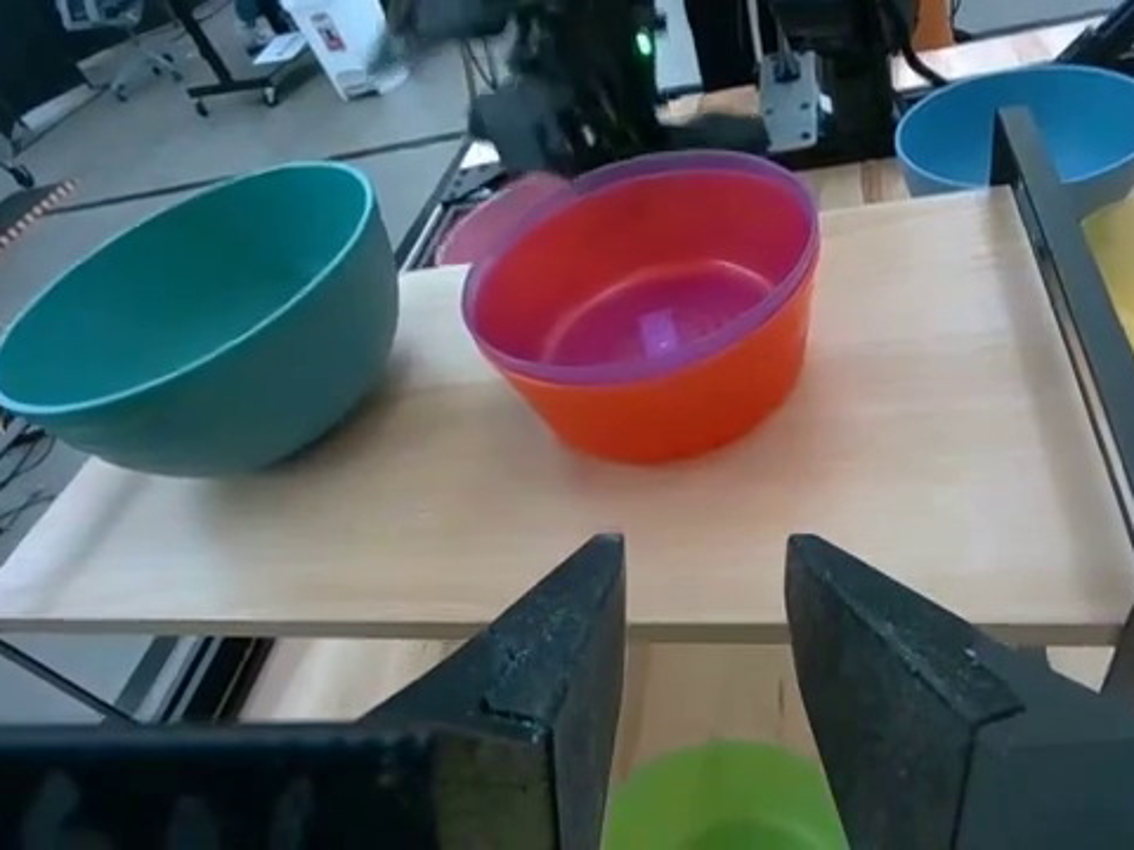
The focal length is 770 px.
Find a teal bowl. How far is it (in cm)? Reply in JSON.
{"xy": [197, 327], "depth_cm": 34.4}
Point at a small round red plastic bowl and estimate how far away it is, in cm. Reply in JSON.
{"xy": [639, 303], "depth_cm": 29.9}
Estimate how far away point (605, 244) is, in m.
0.297
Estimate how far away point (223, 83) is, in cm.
431.6
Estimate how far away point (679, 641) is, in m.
0.211
